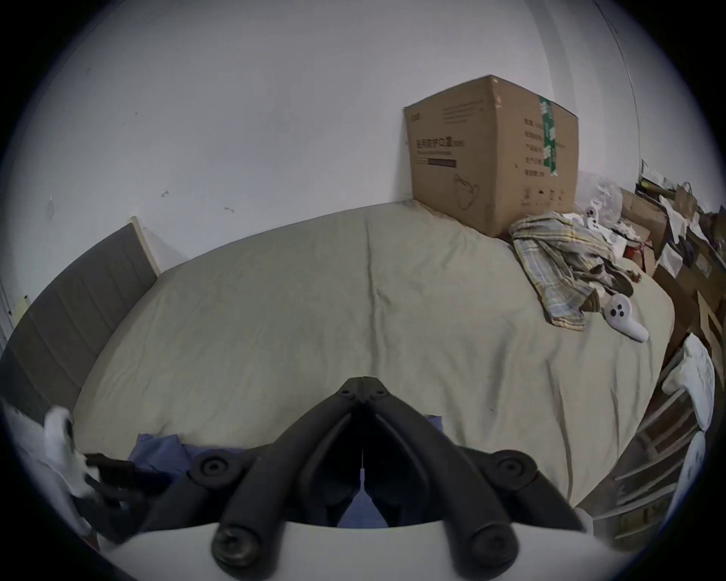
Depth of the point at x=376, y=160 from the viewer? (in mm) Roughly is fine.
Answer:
916 millimeters
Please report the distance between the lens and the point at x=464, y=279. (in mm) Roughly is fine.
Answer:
413 millimeters
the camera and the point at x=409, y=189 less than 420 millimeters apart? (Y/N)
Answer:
N
